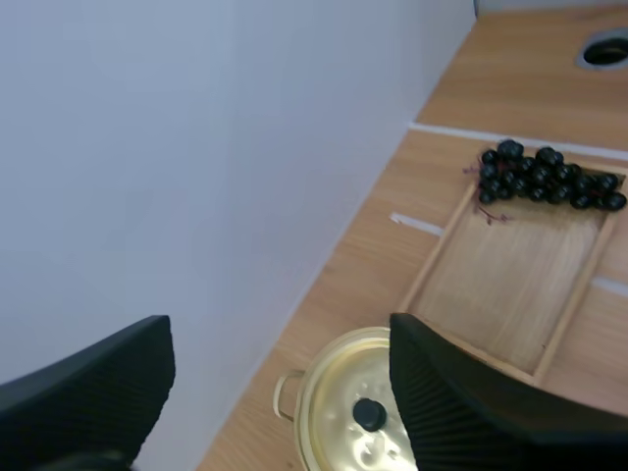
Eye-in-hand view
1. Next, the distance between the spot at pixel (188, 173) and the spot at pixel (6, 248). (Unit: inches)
As the crow flies, the spot at pixel (188, 173) to the spot at pixel (6, 248) is 5.9 inches.
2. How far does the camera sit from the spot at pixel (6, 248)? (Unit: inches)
The distance from the camera to the spot at pixel (6, 248) is 10.6 inches.
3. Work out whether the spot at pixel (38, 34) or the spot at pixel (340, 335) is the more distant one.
As for the spot at pixel (38, 34) and the spot at pixel (340, 335), the farther away is the spot at pixel (340, 335).
